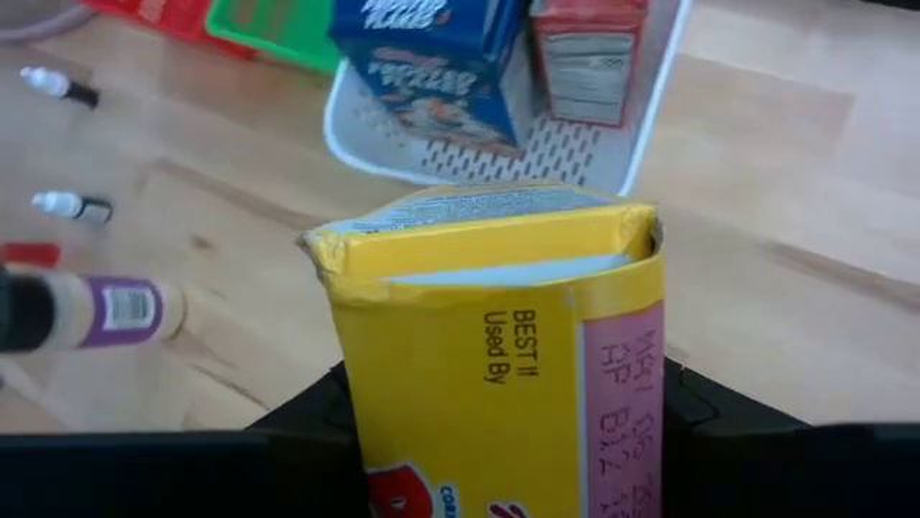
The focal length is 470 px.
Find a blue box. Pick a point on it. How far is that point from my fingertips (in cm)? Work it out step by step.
Where the fingertips would meet: pixel (503, 338), depth ~ 10.9 cm
Blue box: pixel (436, 51), depth ~ 17.9 cm
Ahead = object depth - fingertip depth = 17.9 - 10.9 = 7.0 cm
Right of the fingertips ~ -1.9 cm
Down from the fingertips ~ -9.8 cm
Straight-line distance = sqrt(ahead**2 + right**2 + down**2) = sqrt(7.0**2 + (-1.9)**2 + (-9.8)**2) = 12.2 cm
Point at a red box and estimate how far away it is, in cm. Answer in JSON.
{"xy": [585, 29], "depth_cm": 18.0}
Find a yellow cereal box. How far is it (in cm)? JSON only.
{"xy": [493, 279], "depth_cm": 5.3}
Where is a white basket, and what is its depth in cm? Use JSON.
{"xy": [585, 156], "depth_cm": 27.6}
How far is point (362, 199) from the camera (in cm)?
31.2
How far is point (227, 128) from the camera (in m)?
0.345
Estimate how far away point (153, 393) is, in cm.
34.1
